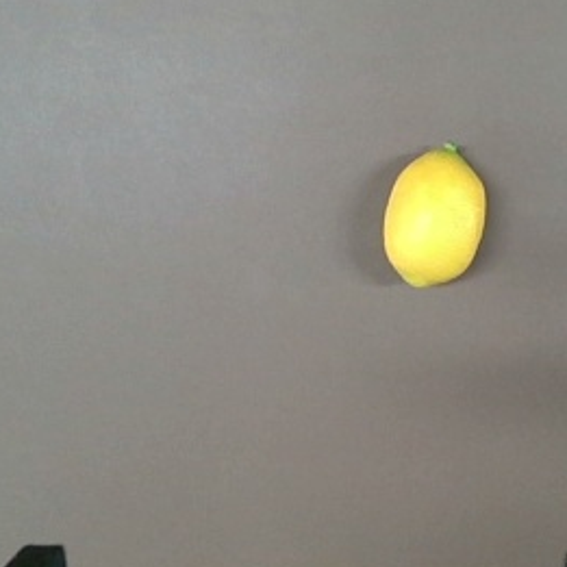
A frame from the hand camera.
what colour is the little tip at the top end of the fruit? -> the little tip is green.
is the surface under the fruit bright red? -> no, it's plain grey
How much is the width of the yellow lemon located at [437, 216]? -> 6.5cm
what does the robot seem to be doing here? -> it's probably about to pick up the fruit, though it isn't holding it yet.
